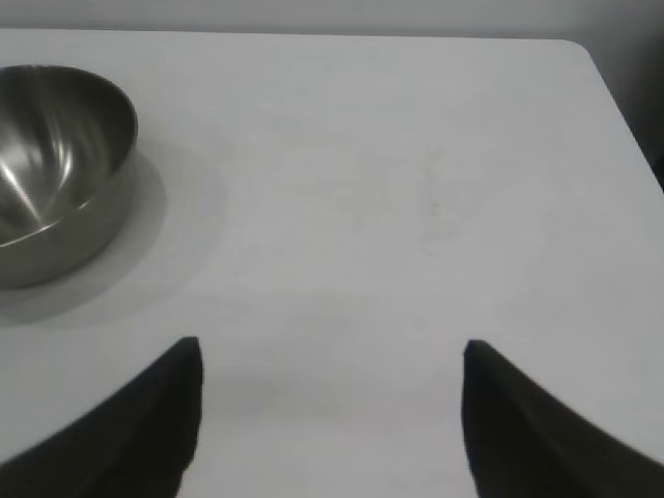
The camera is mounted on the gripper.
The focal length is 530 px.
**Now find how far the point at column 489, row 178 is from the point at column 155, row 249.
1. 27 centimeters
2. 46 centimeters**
1.

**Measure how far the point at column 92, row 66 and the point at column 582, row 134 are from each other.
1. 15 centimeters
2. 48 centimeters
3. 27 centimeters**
2.

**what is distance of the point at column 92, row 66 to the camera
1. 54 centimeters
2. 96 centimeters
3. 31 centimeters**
1.

